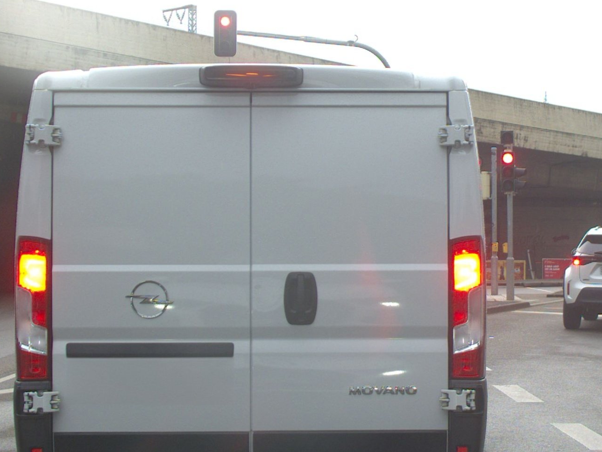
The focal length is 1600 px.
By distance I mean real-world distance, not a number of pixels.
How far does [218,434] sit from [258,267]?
72cm

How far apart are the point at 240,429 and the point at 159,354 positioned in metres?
0.47

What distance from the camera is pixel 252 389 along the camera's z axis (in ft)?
22.1

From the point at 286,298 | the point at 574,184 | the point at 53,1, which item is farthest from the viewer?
the point at 574,184

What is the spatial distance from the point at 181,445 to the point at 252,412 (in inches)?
12.9

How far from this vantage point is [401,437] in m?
6.73

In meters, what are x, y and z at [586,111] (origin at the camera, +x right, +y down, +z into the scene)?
(10.63, -4.21, 59.37)

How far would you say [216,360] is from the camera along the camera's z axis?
665cm

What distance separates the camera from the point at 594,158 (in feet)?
205

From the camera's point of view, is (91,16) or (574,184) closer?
(91,16)

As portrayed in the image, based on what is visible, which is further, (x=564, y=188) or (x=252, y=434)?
(x=564, y=188)

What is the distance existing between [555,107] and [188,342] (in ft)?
171

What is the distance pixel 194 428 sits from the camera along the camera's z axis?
671cm

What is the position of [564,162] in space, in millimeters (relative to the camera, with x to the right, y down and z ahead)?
(10411, -2466, 62949)

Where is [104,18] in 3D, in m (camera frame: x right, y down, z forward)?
(-5.01, -5.24, 40.98)

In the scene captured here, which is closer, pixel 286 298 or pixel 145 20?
pixel 286 298

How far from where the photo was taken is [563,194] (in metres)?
71.7

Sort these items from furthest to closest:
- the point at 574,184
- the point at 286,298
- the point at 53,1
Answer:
the point at 574,184 → the point at 53,1 → the point at 286,298

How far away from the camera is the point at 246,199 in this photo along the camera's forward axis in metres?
6.77

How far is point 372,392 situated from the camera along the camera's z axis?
6763 mm

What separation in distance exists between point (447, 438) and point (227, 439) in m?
0.93

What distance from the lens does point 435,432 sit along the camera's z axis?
6.72m

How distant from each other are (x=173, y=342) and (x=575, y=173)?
58173mm
